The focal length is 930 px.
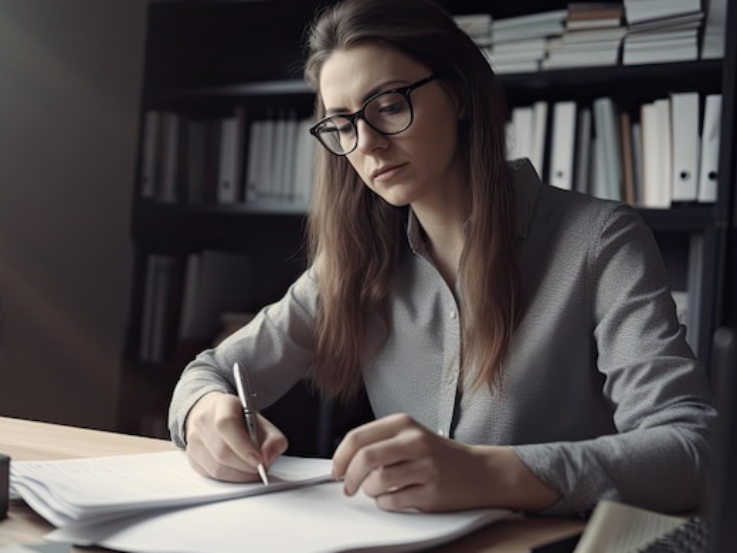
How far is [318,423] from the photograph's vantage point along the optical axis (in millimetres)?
2674

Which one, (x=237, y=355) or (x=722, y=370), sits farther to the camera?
(x=237, y=355)

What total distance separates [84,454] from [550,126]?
5.49 ft

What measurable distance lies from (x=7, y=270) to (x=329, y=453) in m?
1.07

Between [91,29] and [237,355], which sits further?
[91,29]

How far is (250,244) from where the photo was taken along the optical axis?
10.0 feet

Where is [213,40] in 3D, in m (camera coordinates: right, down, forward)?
(-0.51, -0.78, 3.05)

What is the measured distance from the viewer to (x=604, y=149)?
241 centimetres

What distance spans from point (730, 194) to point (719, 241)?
0.37 ft

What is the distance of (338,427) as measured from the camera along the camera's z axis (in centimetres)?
265

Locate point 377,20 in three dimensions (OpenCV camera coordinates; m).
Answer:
(0.01, -0.39, 1.44)

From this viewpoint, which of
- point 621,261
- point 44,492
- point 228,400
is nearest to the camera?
point 44,492

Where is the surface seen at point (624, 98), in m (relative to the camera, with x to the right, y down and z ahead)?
(0.68, -0.48, 2.51)

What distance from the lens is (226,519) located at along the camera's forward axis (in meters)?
0.83

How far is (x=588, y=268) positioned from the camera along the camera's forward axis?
1.38 metres

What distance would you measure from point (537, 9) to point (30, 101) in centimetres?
148

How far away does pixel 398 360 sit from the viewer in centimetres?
150

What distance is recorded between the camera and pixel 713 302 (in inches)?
88.7

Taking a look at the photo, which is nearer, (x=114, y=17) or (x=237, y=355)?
(x=237, y=355)

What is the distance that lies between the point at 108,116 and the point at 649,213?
1.65 meters

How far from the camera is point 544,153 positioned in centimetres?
249

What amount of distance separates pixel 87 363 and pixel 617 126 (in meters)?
1.70

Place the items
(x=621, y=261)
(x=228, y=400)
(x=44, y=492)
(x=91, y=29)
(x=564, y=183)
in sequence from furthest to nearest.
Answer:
(x=91, y=29) → (x=564, y=183) → (x=621, y=261) → (x=228, y=400) → (x=44, y=492)
